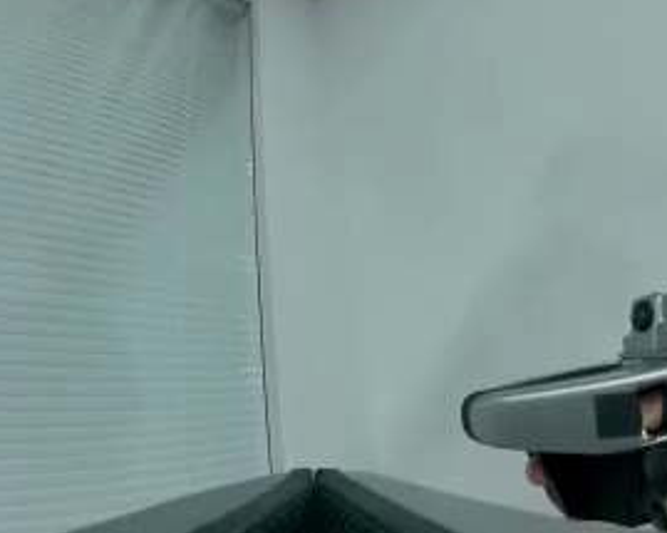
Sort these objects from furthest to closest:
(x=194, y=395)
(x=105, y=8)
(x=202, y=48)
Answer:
1. (x=202, y=48)
2. (x=105, y=8)
3. (x=194, y=395)

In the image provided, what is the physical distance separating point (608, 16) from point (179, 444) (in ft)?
3.799

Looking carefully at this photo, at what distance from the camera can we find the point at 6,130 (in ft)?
1.591

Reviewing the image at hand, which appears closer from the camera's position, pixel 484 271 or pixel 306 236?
pixel 484 271

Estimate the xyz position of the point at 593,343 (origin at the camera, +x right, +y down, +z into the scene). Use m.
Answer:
(0.459, 0.129, 0.583)

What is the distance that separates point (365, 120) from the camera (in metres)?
1.016

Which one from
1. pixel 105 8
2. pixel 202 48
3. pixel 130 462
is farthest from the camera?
pixel 202 48

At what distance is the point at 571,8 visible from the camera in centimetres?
65.4

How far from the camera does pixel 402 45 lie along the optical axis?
37.97 inches

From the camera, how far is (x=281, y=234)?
83.0cm

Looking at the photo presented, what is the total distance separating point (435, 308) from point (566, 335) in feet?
0.905

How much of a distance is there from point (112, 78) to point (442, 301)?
2.755ft

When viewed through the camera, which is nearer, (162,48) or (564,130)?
(564,130)

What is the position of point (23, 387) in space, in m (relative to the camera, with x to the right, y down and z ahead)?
(-0.444, 0.171, 0.421)

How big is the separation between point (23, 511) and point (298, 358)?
0.561 metres

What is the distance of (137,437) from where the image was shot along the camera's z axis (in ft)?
1.693

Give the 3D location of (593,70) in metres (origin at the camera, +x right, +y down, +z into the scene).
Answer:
(0.516, -0.391, 0.624)

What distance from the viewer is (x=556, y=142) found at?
672mm

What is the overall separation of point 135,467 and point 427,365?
1.989 ft

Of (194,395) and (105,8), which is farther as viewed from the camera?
(105,8)

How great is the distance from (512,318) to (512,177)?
28.6cm

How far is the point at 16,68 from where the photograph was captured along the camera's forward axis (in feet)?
1.683

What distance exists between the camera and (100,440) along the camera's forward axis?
1.563 ft
